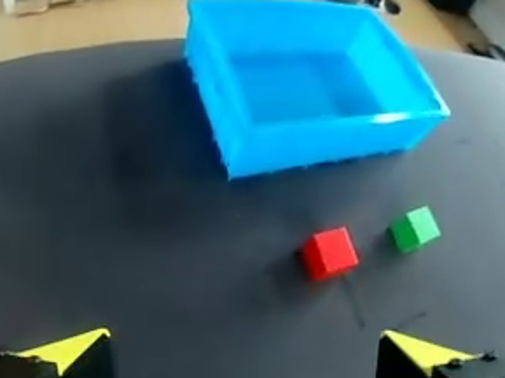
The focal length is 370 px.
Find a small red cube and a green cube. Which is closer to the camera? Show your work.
Small red cube: at (329, 256), depth ≈ 26.5 cm
Green cube: at (415, 228), depth ≈ 29.5 cm
Compare the depths: 26.5 < 29.5
Closer: small red cube
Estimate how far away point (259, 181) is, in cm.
31.4
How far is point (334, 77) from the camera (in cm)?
40.0
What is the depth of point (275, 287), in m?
0.273
